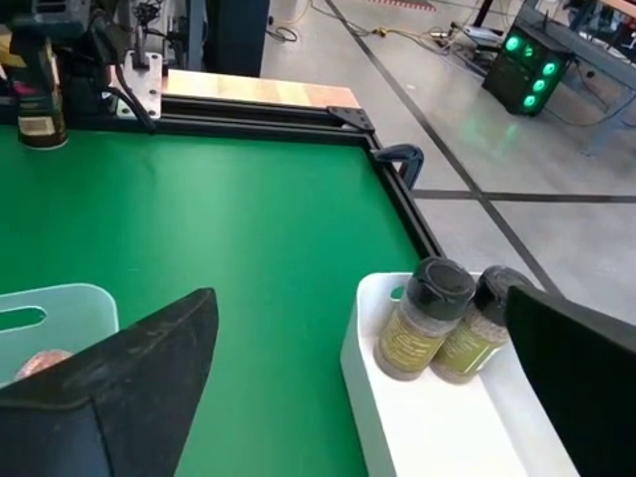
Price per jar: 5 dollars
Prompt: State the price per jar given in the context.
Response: The price per jar is 5 dollars.

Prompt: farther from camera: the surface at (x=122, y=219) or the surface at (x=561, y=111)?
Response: The surface at (x=561, y=111)

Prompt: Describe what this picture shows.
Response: A robot gripper's view of a green tabletop with a white bin holding two seasoning jars, a pale green container at the left, and a workshop floor with equipment behind.

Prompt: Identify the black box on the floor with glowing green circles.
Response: It looks like a desktop computer case with lit green fans.

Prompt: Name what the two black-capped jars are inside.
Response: A white bin

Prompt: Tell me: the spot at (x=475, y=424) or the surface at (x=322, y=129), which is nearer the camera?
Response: The spot at (x=475, y=424)

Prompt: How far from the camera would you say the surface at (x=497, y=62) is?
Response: 3.42 m

